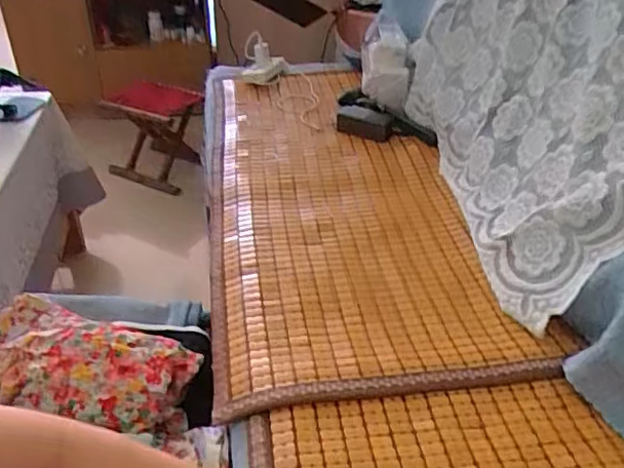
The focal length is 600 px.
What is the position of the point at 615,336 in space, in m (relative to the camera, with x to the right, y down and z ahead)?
(0.369, 0.124, 0.730)

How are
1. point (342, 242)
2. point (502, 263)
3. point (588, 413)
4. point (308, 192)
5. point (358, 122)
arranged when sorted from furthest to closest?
point (358, 122) → point (308, 192) → point (342, 242) → point (502, 263) → point (588, 413)

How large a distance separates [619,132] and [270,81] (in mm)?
906

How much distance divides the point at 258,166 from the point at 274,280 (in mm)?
392

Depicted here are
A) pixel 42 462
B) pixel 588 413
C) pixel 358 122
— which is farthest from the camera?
pixel 358 122

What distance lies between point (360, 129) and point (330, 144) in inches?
3.35

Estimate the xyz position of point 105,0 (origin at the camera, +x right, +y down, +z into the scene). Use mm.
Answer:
(-667, -754, 1936)

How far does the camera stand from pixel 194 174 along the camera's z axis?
188.2 cm

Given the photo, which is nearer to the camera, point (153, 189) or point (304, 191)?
point (304, 191)

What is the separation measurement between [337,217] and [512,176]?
0.32 meters

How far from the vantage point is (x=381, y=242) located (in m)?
1.05

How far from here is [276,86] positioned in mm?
1520

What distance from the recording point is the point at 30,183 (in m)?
1.30

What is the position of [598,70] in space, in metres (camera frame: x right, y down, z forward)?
(0.437, -0.249, 0.913)

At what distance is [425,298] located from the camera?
3.062 ft

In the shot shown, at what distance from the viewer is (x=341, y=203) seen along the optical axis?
114.4cm

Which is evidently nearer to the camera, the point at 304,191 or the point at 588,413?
the point at 588,413

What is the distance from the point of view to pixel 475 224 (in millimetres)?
1044

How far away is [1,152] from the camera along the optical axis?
4.191ft

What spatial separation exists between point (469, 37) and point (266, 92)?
1.668ft

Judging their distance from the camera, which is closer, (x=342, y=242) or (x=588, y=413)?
(x=588, y=413)

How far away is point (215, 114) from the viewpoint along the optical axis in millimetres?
1427

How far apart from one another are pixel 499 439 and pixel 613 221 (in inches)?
13.16
